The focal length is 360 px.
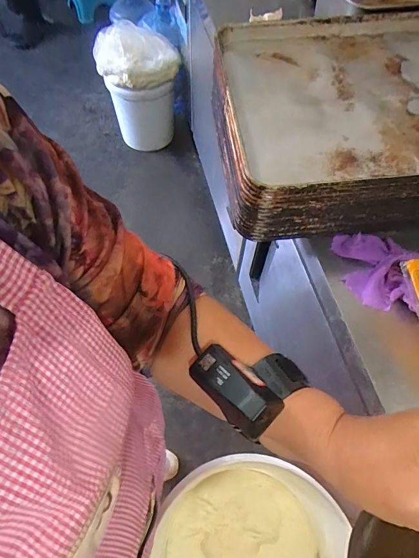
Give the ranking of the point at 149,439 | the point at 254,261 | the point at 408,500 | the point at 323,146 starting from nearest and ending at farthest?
the point at 408,500, the point at 149,439, the point at 323,146, the point at 254,261

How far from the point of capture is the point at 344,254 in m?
0.630

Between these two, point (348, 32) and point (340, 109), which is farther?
point (348, 32)

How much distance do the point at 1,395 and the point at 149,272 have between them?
15.3 centimetres

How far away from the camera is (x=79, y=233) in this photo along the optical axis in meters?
0.248

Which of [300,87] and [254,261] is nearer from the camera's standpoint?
[300,87]

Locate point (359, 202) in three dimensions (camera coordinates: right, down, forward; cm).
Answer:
(22.8, -11.6, 55.4)

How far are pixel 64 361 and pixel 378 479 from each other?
203 mm

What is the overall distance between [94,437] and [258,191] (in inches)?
15.07

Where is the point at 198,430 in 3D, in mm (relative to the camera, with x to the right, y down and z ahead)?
(-38, 516, 1238)

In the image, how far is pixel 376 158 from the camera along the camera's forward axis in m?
0.578

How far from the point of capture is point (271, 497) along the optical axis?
683 mm

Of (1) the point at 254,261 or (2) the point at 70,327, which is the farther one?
(1) the point at 254,261

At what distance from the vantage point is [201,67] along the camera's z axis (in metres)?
1.193

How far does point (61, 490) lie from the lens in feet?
0.633

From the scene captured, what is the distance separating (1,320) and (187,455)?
1.166 meters

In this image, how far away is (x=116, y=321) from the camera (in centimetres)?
28.1

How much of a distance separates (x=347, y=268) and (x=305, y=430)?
433 mm

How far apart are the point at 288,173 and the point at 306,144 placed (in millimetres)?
58

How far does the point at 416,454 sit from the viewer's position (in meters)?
0.215

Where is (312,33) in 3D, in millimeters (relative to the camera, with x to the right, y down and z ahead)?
(195, -464, 688)

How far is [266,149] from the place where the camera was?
55.9 centimetres

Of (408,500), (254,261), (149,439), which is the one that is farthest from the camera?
(254,261)
